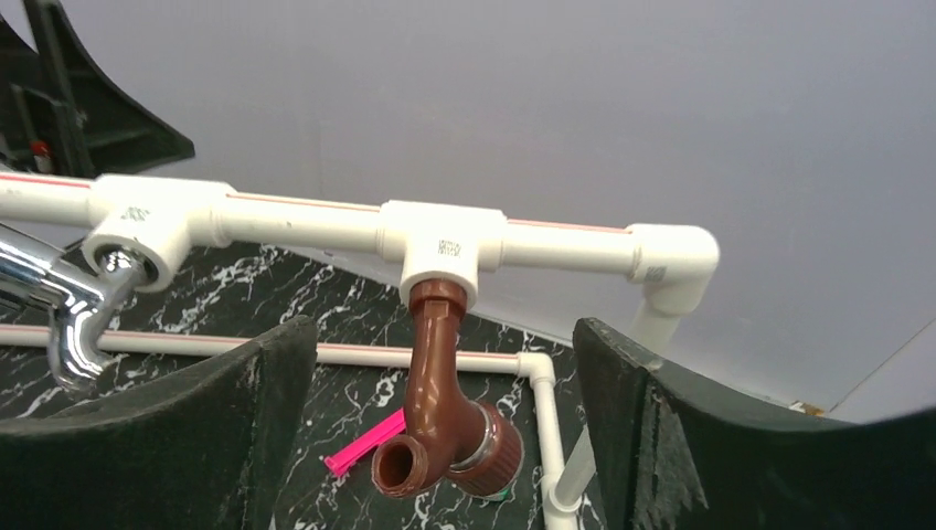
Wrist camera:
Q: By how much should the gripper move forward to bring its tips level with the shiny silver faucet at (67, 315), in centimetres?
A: 2.6
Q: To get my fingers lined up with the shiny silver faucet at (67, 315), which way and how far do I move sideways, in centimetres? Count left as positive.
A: 15.0
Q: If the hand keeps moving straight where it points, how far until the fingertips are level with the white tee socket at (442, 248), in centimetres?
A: 7.3
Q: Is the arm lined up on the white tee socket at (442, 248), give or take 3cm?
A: Nope
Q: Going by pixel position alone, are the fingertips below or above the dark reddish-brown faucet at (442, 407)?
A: Above
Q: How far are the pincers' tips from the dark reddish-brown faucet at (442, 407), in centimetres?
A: 4.7
